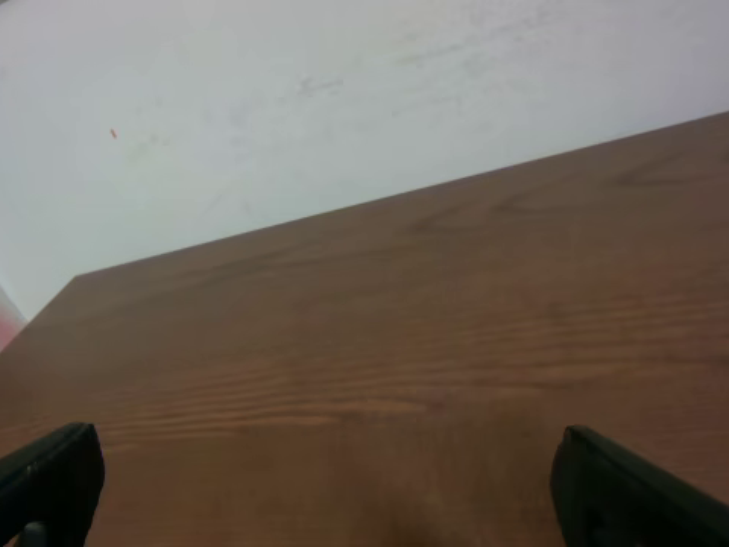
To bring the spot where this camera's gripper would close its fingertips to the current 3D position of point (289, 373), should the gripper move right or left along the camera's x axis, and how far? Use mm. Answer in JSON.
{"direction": "left", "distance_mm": 50}

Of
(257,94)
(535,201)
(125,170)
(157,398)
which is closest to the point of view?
(157,398)

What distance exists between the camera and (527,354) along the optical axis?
1.090 ft

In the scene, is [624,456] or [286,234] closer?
[624,456]

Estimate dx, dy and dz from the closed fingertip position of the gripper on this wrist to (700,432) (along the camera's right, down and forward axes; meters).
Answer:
(0.176, 0.045, 0.163)

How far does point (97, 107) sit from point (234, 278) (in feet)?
0.938

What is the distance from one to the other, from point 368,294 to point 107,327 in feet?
1.001

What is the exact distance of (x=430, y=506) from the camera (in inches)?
10.19

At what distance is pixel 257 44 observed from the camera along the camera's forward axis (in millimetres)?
542

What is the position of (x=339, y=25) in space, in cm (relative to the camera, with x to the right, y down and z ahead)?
(-2.8, -26.8, 53.0)

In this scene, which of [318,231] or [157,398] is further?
[318,231]

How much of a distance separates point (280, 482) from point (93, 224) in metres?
0.538

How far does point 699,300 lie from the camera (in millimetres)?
334

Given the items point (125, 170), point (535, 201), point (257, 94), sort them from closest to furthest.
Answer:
point (535, 201) < point (257, 94) < point (125, 170)

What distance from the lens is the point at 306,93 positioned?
0.567 metres

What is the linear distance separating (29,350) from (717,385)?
629 millimetres

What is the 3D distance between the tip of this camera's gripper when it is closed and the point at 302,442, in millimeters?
237

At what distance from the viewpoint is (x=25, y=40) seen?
0.548 meters

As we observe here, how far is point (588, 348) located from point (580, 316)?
0.106 ft

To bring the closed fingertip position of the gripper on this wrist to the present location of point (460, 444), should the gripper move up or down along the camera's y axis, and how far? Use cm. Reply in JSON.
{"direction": "down", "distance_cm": 6.4}

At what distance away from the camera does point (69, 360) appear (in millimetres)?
488

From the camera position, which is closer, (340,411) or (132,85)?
(340,411)

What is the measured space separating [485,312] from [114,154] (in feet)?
1.677

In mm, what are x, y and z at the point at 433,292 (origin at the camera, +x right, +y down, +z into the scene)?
(56, 16, 418)

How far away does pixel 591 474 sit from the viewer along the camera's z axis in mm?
85

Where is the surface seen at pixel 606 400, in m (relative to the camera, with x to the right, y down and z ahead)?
(0.135, 0.071, 0.288)

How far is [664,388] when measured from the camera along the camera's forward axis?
0.933 ft
